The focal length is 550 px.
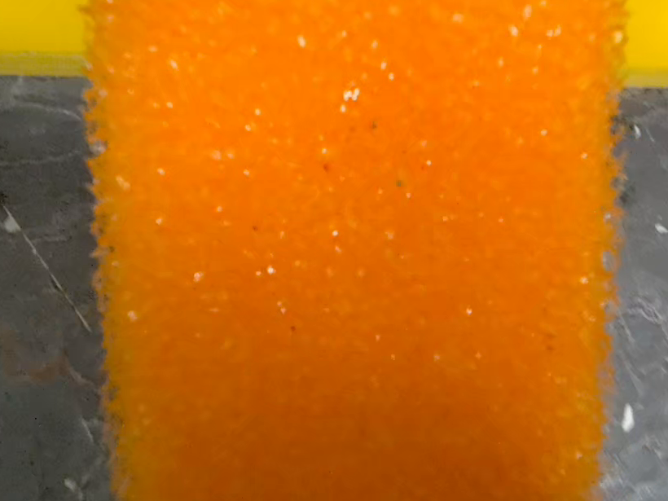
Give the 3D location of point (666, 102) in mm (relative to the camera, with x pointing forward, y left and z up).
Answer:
(188, -121, 50)

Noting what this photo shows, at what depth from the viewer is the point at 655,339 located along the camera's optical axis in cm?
17.2

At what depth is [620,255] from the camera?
0.176 meters

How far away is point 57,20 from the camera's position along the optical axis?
0.524 feet

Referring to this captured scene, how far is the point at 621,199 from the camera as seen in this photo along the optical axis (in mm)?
180

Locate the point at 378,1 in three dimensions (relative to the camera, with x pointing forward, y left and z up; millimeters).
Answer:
(61, -5, 27)

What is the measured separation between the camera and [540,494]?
2.64 inches

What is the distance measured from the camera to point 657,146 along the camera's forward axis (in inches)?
7.28

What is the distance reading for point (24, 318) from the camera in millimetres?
156

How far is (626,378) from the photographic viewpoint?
16.9 cm

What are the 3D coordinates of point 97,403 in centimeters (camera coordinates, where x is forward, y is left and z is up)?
(15.3, 6.3, -3.8)

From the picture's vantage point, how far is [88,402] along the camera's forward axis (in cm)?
15.3
